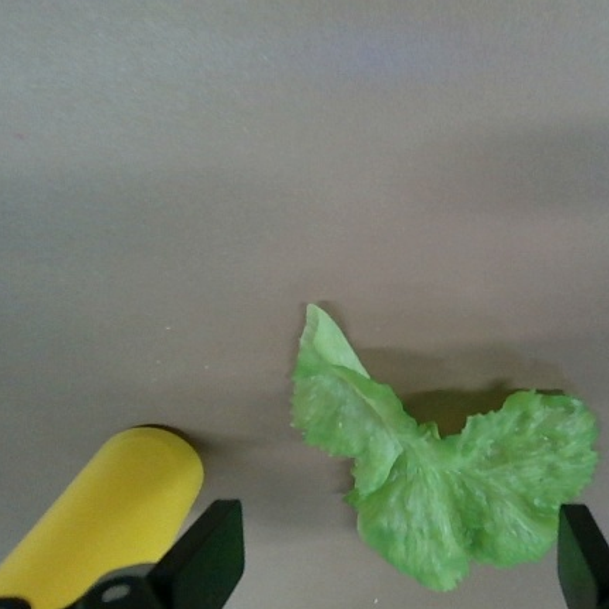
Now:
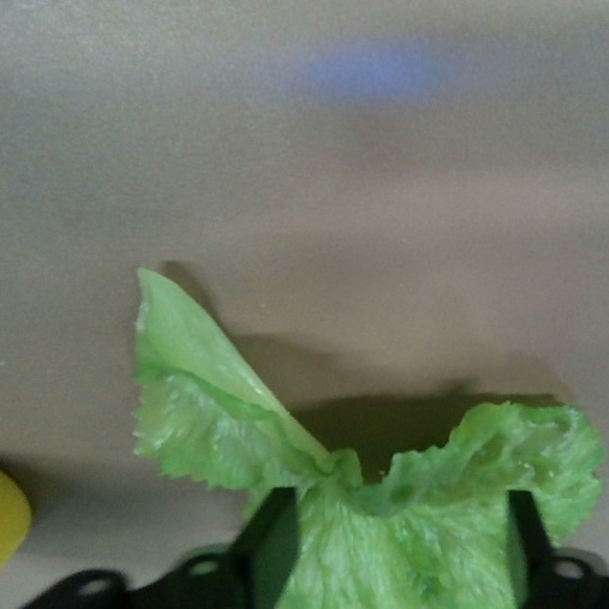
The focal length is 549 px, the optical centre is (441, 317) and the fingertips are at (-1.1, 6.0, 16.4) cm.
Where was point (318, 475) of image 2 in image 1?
[406, 445]
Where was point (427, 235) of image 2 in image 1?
[482, 278]
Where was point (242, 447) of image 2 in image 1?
[357, 424]
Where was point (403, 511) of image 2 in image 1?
[460, 474]
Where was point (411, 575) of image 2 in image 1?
[462, 530]
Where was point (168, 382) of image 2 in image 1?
[311, 379]
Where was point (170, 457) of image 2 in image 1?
[311, 429]
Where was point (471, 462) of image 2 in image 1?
[507, 436]
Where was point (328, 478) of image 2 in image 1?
[412, 447]
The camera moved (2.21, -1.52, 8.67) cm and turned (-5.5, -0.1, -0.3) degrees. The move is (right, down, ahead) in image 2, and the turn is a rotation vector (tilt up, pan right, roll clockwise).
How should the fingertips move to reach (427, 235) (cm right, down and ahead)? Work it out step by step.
Same point in image 1: (482, 278)
Lens distortion: small
With the camera's turn undone = (482, 278) rotated by (5.5, 0.1, 0.3) degrees = (484, 225)
Disparity in x = 484 - 427 = 57 px
Pixels from centre = 484 - 441 = 43 px
Depth = (focal length * move right - pixels from centre * move ahead) / disparity = (549 * 2.21 - 43 * 8.67) / 57 = (1213.29 - 372.81) / 57 = 840.48 / 57 = 14.7 cm
Right of the camera = (x - centre x) * depth / focal length = (427 - 441) * 14.7 / 549 = -0.4 cm
Down from the camera = (y - centre y) * depth / focal length = (235 - 317) * 14.7 / 549 = -2.2 cm
From the fingertips = (right, down, depth) - fingertips = (-0.4, -2.2, 14.7) - (-1.1, 6.0, 16.4) = (0.7, -8.2, -1.7) cm
Between the fingers? no
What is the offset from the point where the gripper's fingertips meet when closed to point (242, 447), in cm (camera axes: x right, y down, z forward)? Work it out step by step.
Same point in image 1: (357, 424)
Lens distortion: small
With the camera's turn undone = (357, 424) rotated by (5.5, 0.1, 0.3) degrees = (359, 370)
Disparity in x = 359 - 242 = 117 px
Pixels from centre = 359 - 441 = -82 px
Depth = (focal length * move right - pixels from centre * move ahead) / disparity = (549 * 2.21 - (-82) * 8.67) / 117 = (1213.29 - (-710.94)) / 117 = 1924.23 / 117 = 16.4 cm
Right of the camera = (x - centre x) * depth / focal length = (242 - 441) * 16.4 / 549 = -5.9 cm
Down from the camera = (y - centre y) * depth / focal length = (447 - 317) * 16.4 / 549 = 3.9 cm
From the fingertips = (right, down, depth) - fingertips = (-5.9, 3.9, 16.4) - (-1.1, 6.0, 16.4) = (-4.8, -2.1, 0.0) cm
Between the fingers? no
